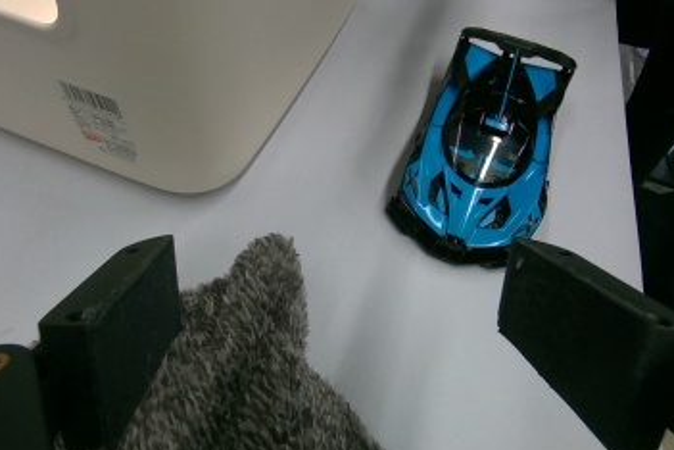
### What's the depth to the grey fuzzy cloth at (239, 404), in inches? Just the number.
4.5

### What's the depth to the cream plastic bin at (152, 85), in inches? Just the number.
5.6

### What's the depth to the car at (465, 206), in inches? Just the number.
7.5

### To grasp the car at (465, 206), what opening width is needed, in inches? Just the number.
2.6

